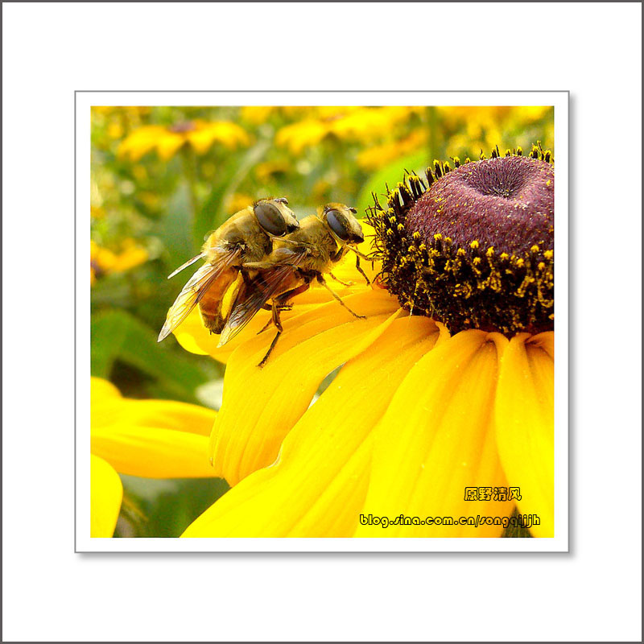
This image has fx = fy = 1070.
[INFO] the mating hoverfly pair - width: 1 cm
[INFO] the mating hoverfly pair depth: 9 cm
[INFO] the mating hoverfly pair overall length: 2 cm
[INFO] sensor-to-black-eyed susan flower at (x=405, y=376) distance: 9 cm
